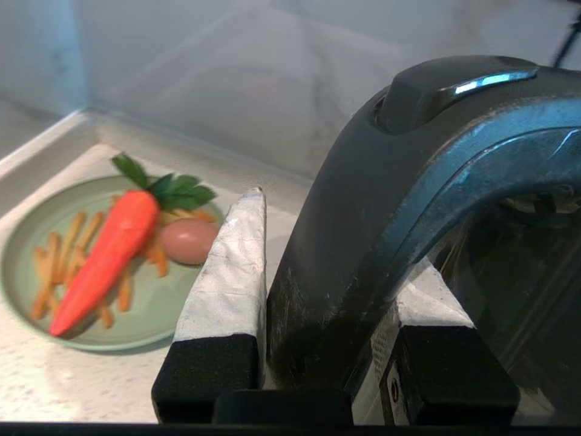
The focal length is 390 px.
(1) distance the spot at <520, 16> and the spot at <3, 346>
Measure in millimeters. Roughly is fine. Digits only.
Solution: 462
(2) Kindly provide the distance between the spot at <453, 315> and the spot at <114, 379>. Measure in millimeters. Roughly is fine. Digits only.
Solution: 287
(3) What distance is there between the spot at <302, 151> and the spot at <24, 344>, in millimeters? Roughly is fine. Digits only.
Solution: 306
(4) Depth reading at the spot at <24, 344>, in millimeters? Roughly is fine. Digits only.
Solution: 304
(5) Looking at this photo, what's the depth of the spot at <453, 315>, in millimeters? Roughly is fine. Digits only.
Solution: 88
